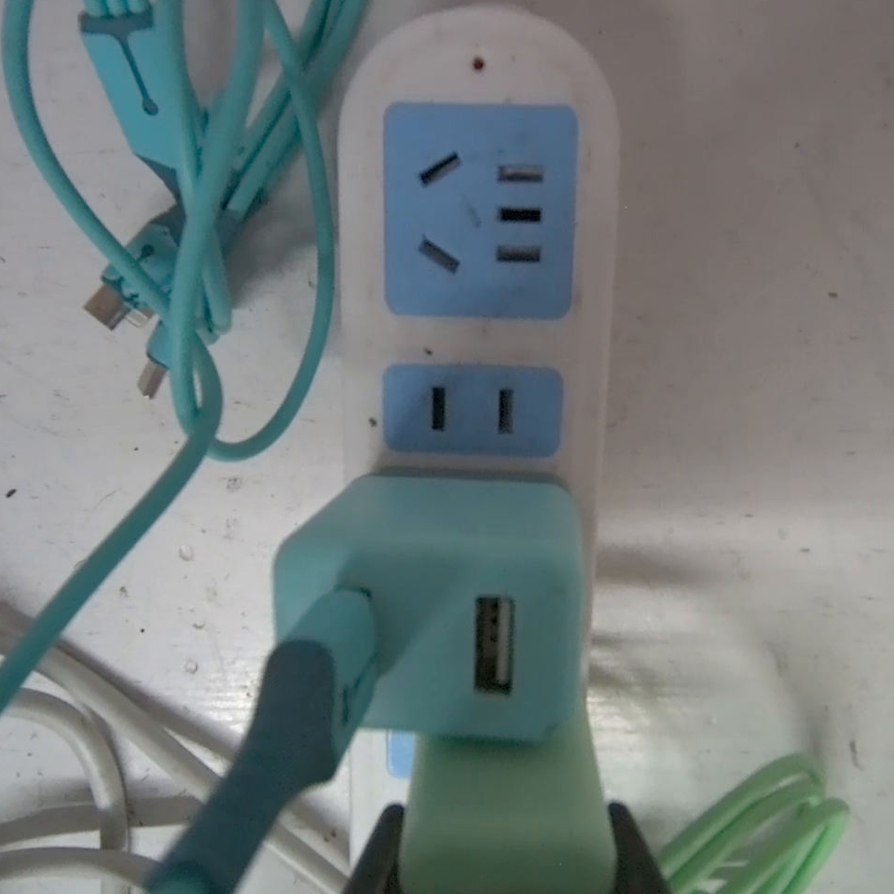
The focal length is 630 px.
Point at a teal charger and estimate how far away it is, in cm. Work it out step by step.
Location: (462, 553)
Opposite edges: (274, 599), (584, 612)
Size in pixels = √((584 - 274)² + (612 - 599)²) = 310 px
Real size ≈ 4.1 cm
Depth = focal length · real size / size in pixels = 630 · 4.1 / 310 = 8.3 cm
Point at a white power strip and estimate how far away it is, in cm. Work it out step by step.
Location: (481, 130)
Opposite edges: (340, 293), (612, 293)
Size in pixels = 612 - 340 = 272 px
Real size ≈ 4.9 cm
Depth = focal length · real size / size in pixels = 630 · 4.9 / 272 = 11.3 cm
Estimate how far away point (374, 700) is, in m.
0.09
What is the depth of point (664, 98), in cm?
13.2
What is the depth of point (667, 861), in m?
0.15
